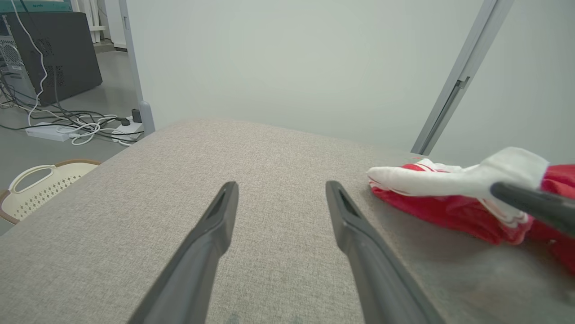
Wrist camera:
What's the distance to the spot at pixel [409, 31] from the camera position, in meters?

0.567 m

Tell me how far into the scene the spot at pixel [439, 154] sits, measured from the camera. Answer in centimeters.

74.0 cm

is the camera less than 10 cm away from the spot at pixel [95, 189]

no

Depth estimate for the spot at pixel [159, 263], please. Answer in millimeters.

188 mm

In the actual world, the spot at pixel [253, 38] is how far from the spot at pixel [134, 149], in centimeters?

47.9 cm

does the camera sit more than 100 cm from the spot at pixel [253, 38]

no

